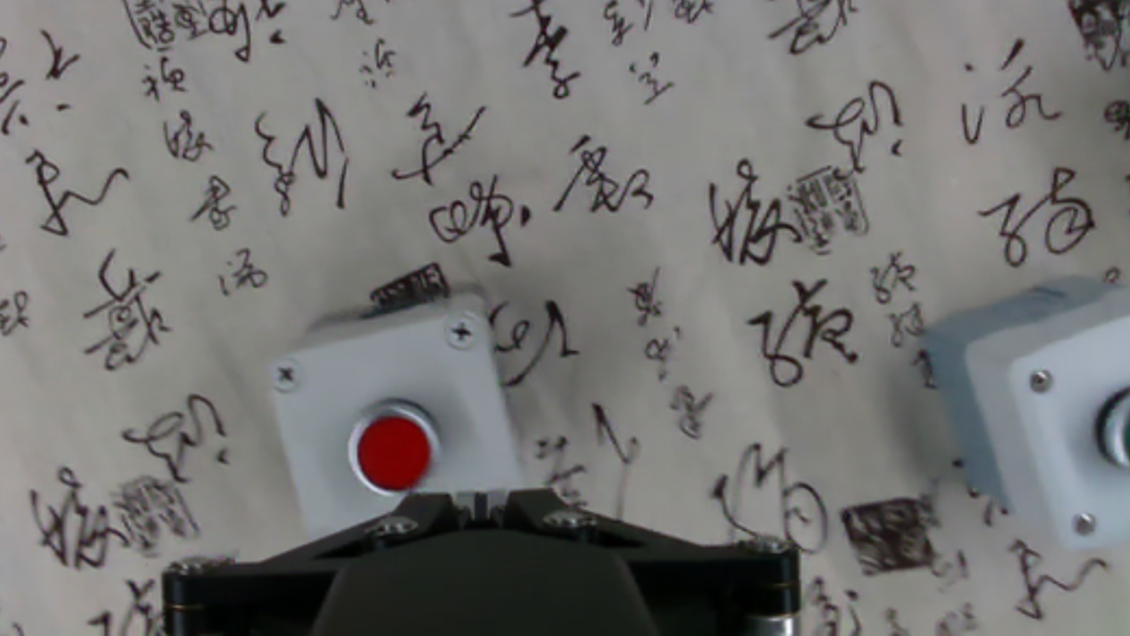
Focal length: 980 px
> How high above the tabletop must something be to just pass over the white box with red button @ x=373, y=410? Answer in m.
roughly 0.093m
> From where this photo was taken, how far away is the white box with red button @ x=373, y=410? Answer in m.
roughly 0.315m
